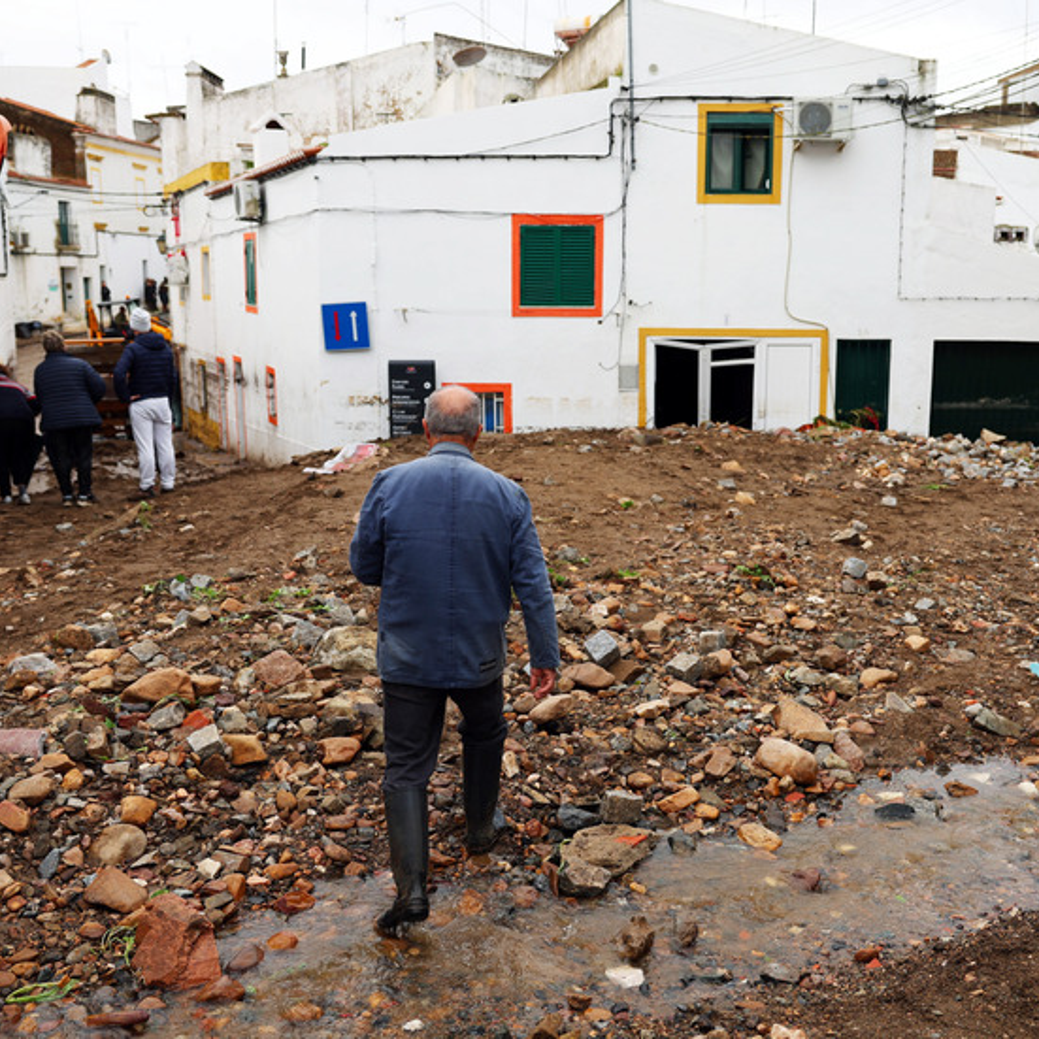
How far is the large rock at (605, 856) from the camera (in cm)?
456.2
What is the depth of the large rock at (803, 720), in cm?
585.9
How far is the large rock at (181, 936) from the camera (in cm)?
377.5
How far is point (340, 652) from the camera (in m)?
6.273
